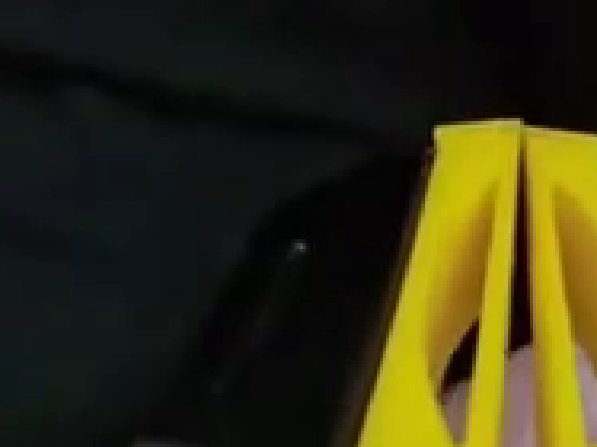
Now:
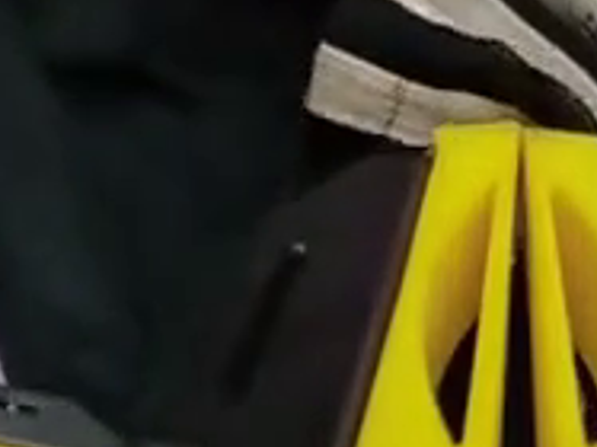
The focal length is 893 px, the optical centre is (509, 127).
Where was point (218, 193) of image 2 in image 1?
out of view
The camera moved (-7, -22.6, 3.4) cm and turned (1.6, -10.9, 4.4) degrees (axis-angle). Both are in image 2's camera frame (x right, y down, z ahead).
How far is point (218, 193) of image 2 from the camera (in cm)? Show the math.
Match in image 1: out of view, so can't triangulate
Depth ≈ 24.1 cm
